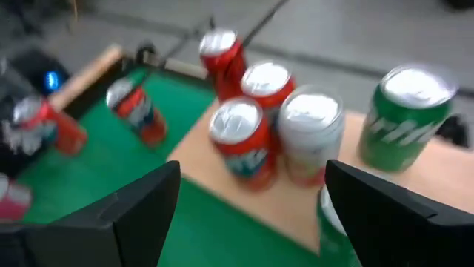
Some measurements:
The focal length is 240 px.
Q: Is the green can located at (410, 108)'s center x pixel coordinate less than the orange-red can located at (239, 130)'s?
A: no
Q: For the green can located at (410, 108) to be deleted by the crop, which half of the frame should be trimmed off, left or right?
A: right
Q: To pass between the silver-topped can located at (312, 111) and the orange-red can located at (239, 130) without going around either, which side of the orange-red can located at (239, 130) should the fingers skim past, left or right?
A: right
